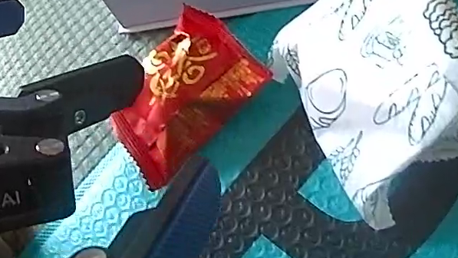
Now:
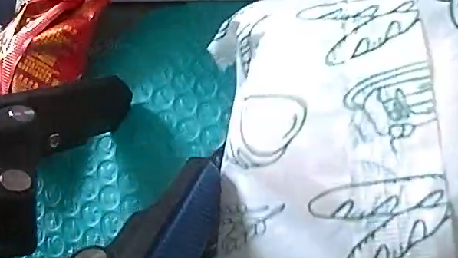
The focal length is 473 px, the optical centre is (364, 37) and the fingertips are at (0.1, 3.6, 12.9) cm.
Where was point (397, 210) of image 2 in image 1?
[419, 94]
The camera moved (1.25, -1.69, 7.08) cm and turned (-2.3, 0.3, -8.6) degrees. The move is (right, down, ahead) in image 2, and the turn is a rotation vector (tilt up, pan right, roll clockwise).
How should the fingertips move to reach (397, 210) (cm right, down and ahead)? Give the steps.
Match in image 1: (419, 94)
Lens distortion: small
With the camera's turn undone = (419, 94) rotated by (2.3, -0.3, 8.6) degrees = (409, 82)
Shift in y = 82 - 210 = -128 px
Pixels from centre = 82 - 37 = 45 px
Depth = (focal length · move down - pixels from centre · move ahead) / shift = (473 · (-1.69) - 45 · 7.08) / (-128) = (-799.37 - 318.6) / (-128) = -1117.97 / (-128) = 8.7 cm
Right of the camera ≈ 0.6 cm
Down from the camera ≈ 3.4 cm
Offset = (right, down, depth) - fingertips = (0.6, 3.4, 8.7) - (0.1, 3.6, 12.9) = (0.5, -0.2, -4.2) cm
Between the fingers? maybe
